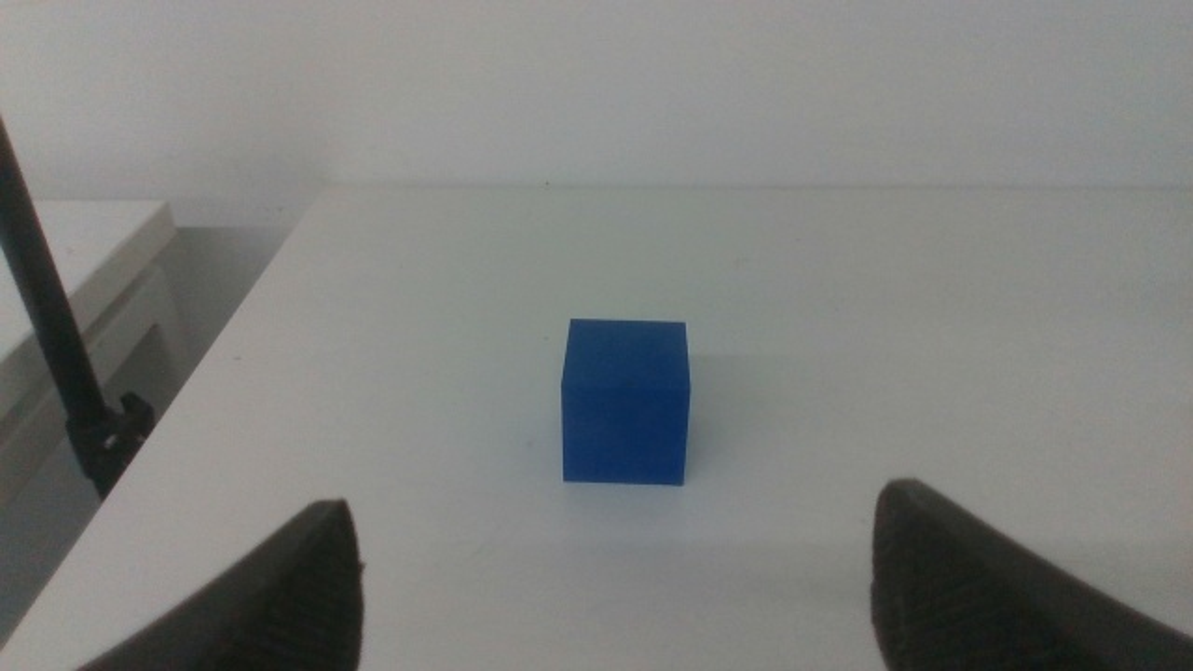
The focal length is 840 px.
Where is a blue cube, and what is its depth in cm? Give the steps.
Position in the image: (625, 399)
Edges: (623, 484), (628, 322)
Apparent size = sqrt((628 - 623)^2 + (484 - 322)^2) = 162 px
Real size: about 6.8 cm
Depth = focal length * real size / apparent size = 840 * 6.8 / 162 = 35.3 cm
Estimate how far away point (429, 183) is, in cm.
63.1
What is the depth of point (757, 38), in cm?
57.3
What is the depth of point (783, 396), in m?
0.406
